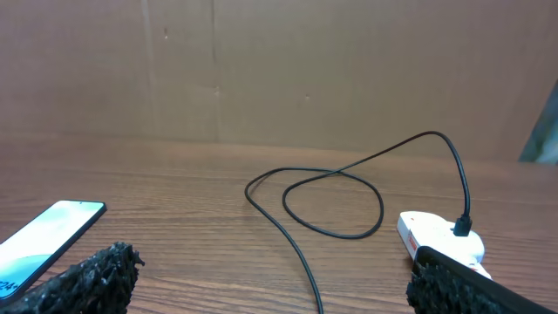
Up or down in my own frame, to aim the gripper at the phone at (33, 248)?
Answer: The gripper should go down.
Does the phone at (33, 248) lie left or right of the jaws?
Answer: Left, judging by the image.
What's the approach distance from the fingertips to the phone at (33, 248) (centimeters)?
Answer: 17.8 centimetres more.
